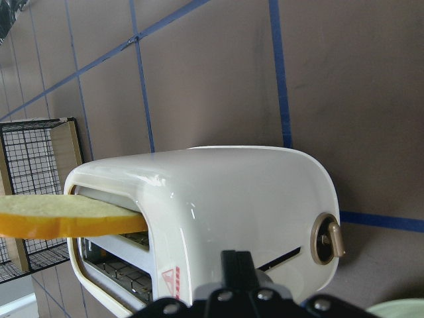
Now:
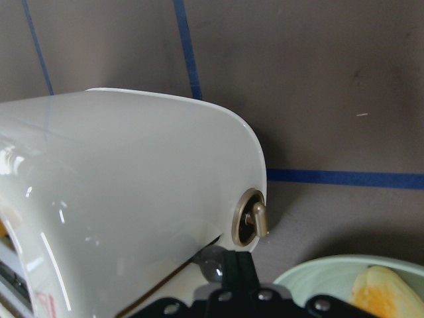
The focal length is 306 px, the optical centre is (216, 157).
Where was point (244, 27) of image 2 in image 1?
[339, 91]
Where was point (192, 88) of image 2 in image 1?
[284, 136]
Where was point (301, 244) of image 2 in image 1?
[380, 286]
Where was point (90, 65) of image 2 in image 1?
[190, 110]
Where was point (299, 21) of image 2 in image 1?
[390, 90]
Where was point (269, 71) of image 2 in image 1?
[359, 128]
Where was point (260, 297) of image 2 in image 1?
on the gripper
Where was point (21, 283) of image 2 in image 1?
[146, 285]
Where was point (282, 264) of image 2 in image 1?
[358, 304]
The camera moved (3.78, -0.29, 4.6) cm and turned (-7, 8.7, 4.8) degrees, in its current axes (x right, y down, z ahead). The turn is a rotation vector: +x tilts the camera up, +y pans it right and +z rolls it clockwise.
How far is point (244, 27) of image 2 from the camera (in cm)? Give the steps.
In image 1: (339, 91)
Lens distortion: small
Corrected for the turn = (339, 91) rotated by (7, -8.7, -4.8) degrees = (284, 47)
Disparity in x = 284 − 244 = 40 px
Pixels from centre = 284 − 216 = 68 px
Depth = (focal length × move right − pixels from centre × move ahead) / disparity = (306 × 3.78 − 68 × 4.6) / 40 = (1156.68 − 312.8) / 40 = 843.88 / 40 = 21.1 cm
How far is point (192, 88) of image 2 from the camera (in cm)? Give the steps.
In image 1: (284, 136)
Lens distortion: small
Corrected for the turn = (284, 136) rotated by (7, -8.7, -4.8) degrees = (234, 95)
Disparity in x = 234 − 192 = 42 px
Pixels from centre = 234 − 216 = 18 px
Depth = (focal length × move right − pixels from centre × move ahead) / disparity = (306 × 3.78 − 18 × 4.6) / 42 = (1156.68 − 82.8) / 42 = 1073.88 / 42 = 25.6 cm
